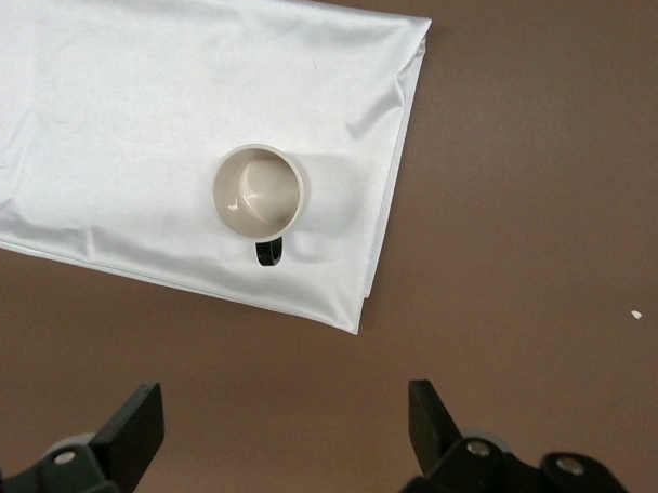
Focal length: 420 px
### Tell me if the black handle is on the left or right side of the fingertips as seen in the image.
left

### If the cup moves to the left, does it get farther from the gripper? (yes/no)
yes

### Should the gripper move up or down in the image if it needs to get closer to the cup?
up

